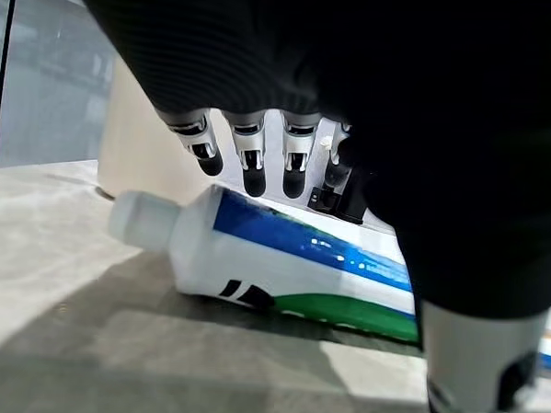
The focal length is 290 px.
Prompt: Find the depth of the surface at 252,384. Answer in centimeters. Round it. Answer in a sentence.
Response: It's about 9 centimeters away.

Prompt: What's the camera depth reading for the surface at 19,224? Answer in centimeters. Round it. Tell me briefly.
Response: Depth: 15 centimeters.

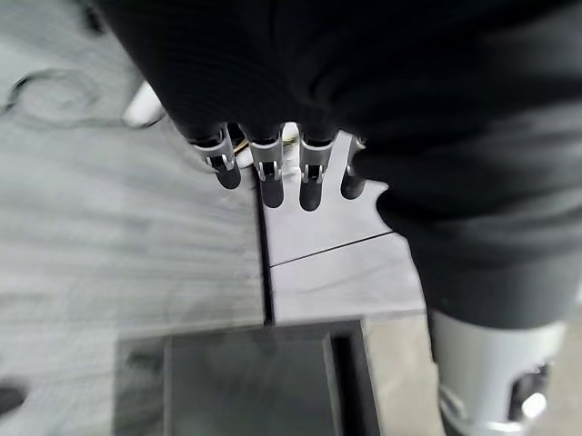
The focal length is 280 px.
Prompt: Find the depth of the surface at 508,84. Answer in centimeters. Round it. Answer in a sentence.
Response: It's about 4 centimeters away.

Prompt: What's the camera depth reading for the surface at 98,342? Answer in centimeters. Round it. Tell me briefly.
Response: Depth: 57 centimeters.

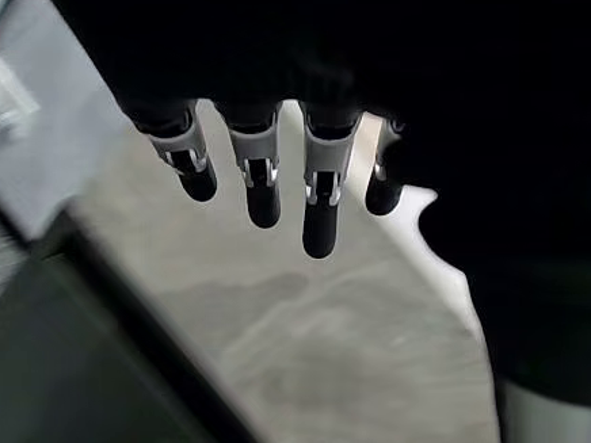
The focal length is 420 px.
Prompt: Find the depth of the surface at 251,255. Answer in centimeters. Round it. Answer in a sentence.
Response: It's about 26 centimeters away.

Prompt: What's the camera depth reading for the surface at 246,332? Answer in centimeters. Round it. Tell me briefly.
Response: Depth: 27 centimeters.

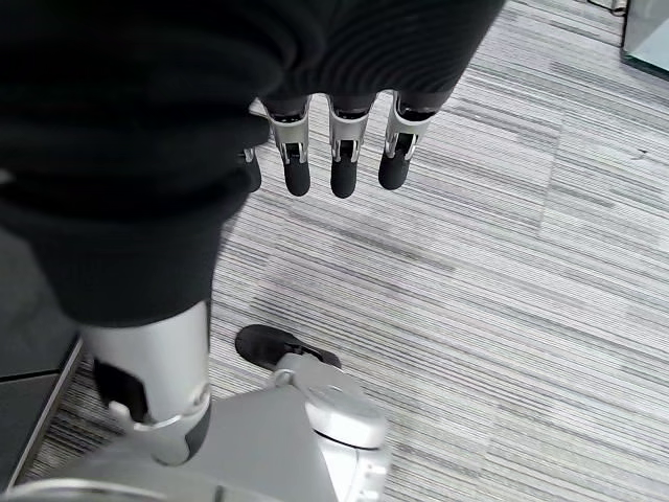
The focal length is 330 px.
Prompt: Find the depth of the surface at 496,127. Answer in centimeters. Round it. Answer in a sentence.
Response: It's about 63 centimeters away.

Prompt: What's the camera depth reading for the surface at 664,214? Answer in centimeters. Round it. Tell me briefly.
Response: Depth: 59 centimeters.

